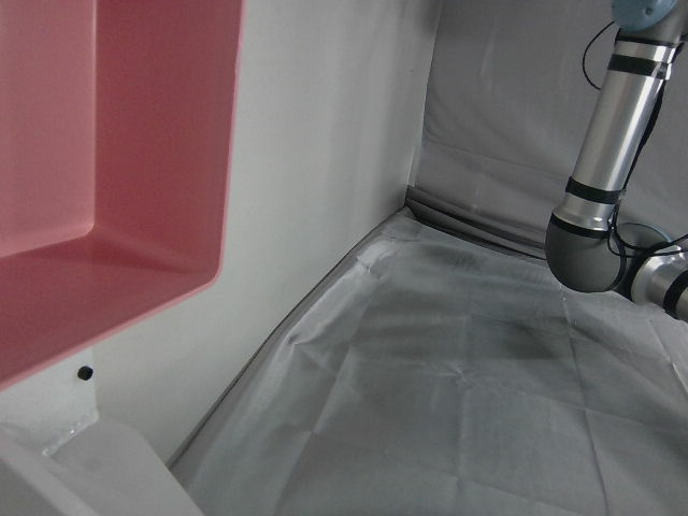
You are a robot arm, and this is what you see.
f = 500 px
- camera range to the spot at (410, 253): 114.4 cm
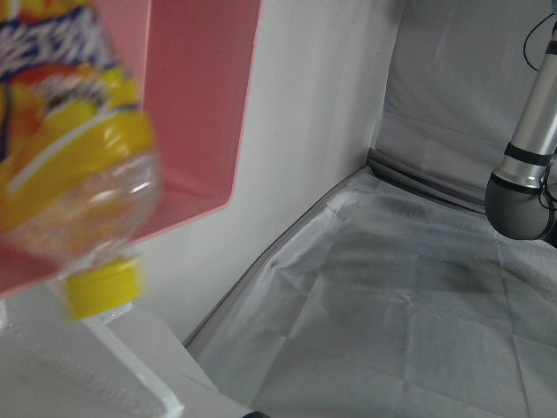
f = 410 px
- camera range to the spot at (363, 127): 120.0 cm
